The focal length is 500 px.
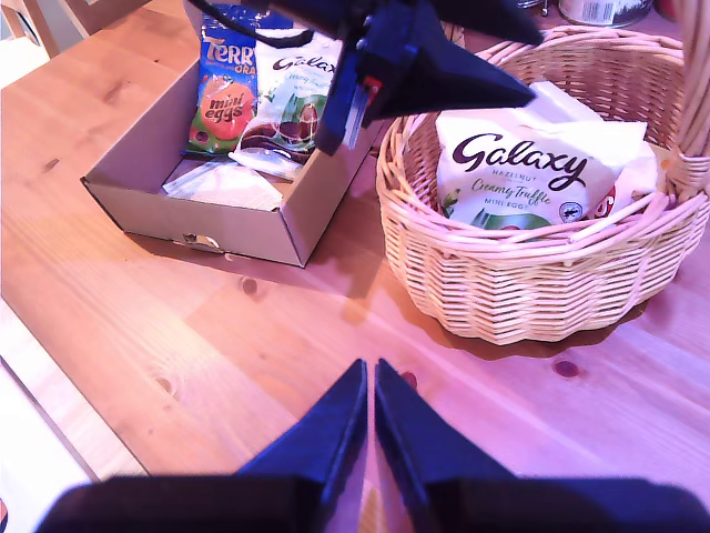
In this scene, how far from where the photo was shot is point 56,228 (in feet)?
1.65

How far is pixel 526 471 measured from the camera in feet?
0.96

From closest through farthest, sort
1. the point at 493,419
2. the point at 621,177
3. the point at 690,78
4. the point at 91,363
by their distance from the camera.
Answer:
the point at 690,78, the point at 621,177, the point at 493,419, the point at 91,363

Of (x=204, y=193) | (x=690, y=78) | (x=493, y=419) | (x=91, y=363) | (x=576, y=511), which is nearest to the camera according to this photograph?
(x=576, y=511)

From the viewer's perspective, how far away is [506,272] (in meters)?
0.26

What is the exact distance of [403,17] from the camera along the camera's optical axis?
0.21m

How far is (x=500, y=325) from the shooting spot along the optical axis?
0.978 ft

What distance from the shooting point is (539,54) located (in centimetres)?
35.6

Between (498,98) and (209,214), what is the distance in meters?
0.24

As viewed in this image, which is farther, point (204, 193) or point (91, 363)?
point (204, 193)

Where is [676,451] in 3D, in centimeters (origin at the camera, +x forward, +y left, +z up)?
(28.6, -17.8, -10.3)

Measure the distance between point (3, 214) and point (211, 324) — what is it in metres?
0.31

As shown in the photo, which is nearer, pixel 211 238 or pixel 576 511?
pixel 576 511

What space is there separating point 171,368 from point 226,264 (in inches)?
3.90

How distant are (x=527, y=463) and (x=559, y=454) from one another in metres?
0.02

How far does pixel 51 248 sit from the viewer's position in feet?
1.59

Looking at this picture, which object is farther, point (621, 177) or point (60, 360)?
point (60, 360)

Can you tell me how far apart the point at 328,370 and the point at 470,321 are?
0.359 ft

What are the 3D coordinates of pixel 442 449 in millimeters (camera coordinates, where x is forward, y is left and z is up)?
(85, -13, -31)

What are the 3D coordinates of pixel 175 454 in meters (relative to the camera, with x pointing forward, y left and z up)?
(0.336, 0.124, -0.123)

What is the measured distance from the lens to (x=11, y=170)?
1.906 feet

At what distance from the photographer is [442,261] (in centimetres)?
27.7

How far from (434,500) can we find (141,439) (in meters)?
0.33
